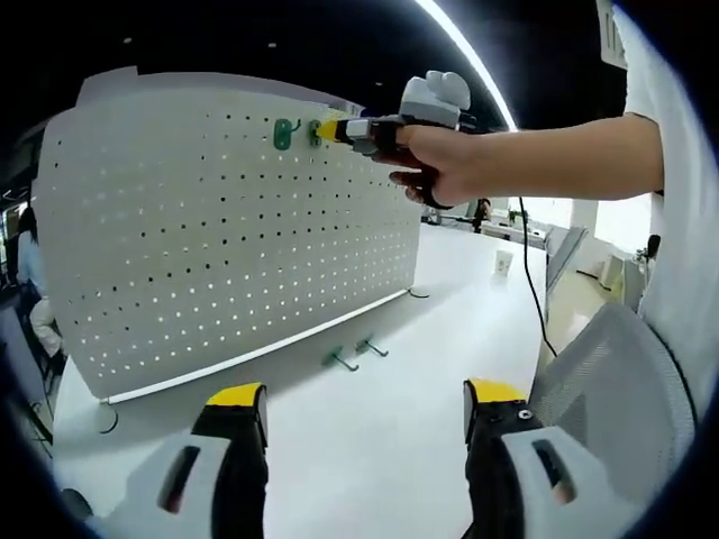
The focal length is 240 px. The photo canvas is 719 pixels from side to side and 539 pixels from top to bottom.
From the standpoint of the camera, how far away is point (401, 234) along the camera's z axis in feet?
1.707

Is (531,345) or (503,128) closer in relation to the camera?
(531,345)

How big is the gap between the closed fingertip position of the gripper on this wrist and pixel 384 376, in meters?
0.212

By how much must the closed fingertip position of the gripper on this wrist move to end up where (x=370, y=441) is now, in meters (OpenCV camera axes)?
(0.010, 0.128, 0.085)

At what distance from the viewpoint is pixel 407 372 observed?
32.1 cm

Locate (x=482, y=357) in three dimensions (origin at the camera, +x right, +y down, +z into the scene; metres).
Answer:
(0.201, 0.140, 0.349)

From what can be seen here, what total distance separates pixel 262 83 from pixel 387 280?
307.0cm

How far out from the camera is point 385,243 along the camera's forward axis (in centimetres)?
48.7

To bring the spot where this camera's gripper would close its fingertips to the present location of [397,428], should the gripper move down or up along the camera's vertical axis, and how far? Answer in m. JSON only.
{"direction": "down", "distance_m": 0.124}

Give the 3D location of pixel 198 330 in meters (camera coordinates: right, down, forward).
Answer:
(-0.214, 0.072, 0.248)

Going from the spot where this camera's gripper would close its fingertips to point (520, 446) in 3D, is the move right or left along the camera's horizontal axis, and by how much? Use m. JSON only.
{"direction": "right", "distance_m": 0.051}

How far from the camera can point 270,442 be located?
0.625 ft

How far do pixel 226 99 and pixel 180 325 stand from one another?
281 millimetres

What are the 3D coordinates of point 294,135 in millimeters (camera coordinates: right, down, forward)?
(-93, -189, 273)

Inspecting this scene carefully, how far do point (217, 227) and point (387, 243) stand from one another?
33.5 cm

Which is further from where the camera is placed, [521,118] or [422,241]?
[521,118]

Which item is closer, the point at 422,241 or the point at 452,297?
the point at 452,297

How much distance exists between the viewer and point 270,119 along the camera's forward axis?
239 mm

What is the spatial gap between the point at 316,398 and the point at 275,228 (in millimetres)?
227

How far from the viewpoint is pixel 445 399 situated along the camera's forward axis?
269mm

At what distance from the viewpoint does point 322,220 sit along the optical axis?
1.162 feet

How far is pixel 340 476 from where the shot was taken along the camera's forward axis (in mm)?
165

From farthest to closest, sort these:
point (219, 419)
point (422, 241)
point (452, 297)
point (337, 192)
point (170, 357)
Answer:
1. point (422, 241)
2. point (452, 297)
3. point (337, 192)
4. point (170, 357)
5. point (219, 419)

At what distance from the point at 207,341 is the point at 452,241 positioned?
53.49 inches

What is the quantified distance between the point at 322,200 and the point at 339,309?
0.201 metres

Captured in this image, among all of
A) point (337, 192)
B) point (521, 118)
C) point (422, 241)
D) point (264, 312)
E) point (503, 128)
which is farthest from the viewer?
point (503, 128)

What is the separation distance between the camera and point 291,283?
1.128ft
